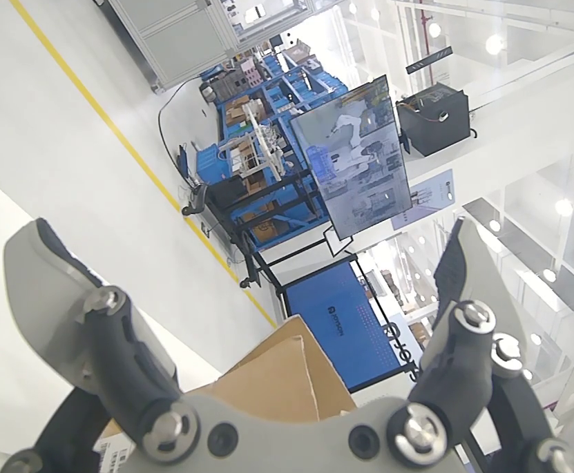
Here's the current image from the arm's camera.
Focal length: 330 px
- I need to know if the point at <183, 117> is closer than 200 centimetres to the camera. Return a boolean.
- false
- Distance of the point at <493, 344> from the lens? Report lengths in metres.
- about 0.085 metres
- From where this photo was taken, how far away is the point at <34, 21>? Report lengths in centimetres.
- about 159.6 centimetres
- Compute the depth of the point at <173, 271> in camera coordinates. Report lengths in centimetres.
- about 214.9 centimetres
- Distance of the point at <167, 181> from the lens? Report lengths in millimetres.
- about 2576 millimetres
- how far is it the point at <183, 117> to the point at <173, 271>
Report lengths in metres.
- about 2.159 metres
